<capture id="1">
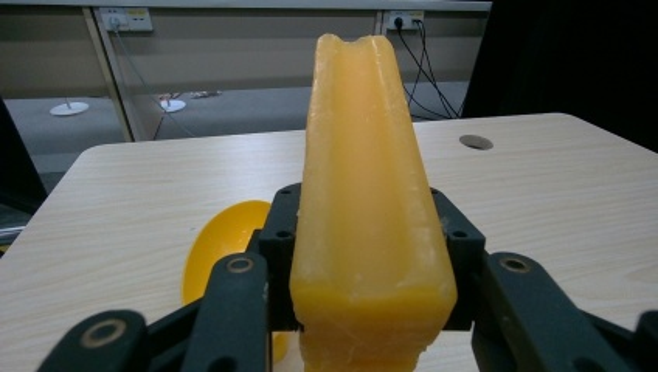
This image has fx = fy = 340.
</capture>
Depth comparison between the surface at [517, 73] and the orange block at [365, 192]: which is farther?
The surface at [517, 73]
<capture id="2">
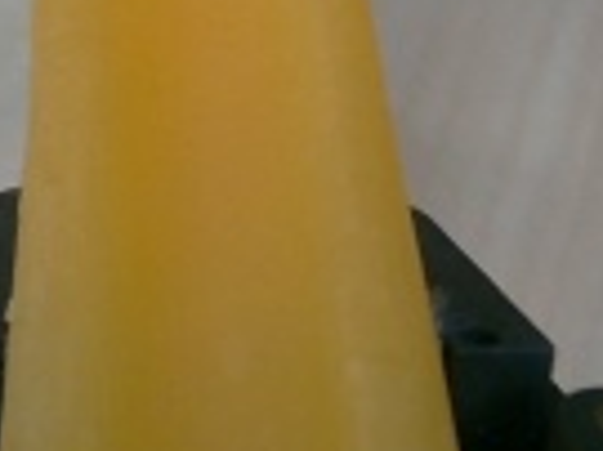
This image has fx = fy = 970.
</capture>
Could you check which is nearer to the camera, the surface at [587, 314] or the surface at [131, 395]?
The surface at [131, 395]
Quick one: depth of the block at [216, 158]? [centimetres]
8.0 cm
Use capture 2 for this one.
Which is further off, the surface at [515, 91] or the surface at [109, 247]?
The surface at [515, 91]
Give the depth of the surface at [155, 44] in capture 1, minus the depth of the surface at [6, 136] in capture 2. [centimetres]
131.1 cm
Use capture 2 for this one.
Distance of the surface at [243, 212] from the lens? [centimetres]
7.8 cm
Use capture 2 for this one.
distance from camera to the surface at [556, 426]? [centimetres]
7.7 cm
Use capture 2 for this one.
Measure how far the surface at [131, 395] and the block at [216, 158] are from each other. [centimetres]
2.2 cm
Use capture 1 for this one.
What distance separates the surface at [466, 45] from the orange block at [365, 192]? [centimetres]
187.9 cm
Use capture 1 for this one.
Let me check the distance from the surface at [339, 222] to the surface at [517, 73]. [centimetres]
151.1 cm
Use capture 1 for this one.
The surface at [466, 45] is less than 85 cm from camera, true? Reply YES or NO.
NO
